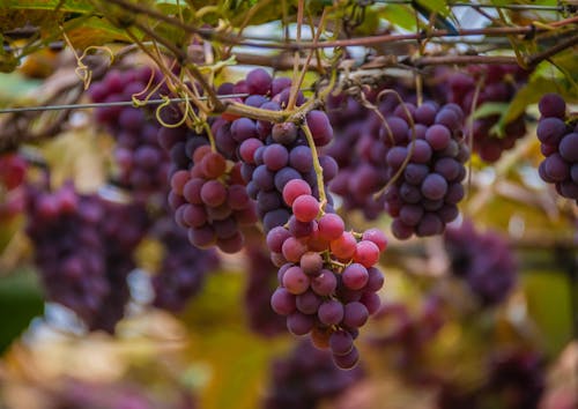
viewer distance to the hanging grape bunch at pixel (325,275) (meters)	0.995
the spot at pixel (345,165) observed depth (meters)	1.456
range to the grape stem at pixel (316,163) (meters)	1.033
